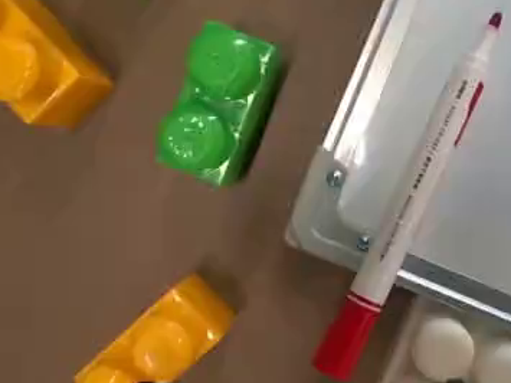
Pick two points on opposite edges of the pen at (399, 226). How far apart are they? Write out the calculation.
True size ≈ 16.4 cm
Edge pixels: (328, 374), (500, 18)
Size in pixels = √((500 − 328)² + (374 − 18)²) = 395 px
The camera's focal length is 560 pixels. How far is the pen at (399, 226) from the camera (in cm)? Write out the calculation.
Depth = focal length × true size ÷ size in pixels = 560 × 16.4 ÷ 395 = 23.3 cm
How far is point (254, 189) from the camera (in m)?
0.271
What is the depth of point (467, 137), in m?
0.241
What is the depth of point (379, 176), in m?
0.243
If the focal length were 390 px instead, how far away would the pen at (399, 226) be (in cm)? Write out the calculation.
Depth = focal length × true size ÷ size in pixels = 390 × 16.4 ÷ 395 = 16.2 cm
